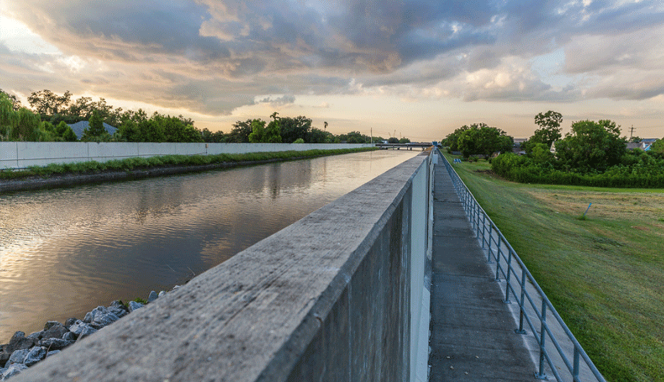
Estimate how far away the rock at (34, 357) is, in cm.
522.7
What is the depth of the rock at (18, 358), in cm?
523.8
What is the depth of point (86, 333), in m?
5.977
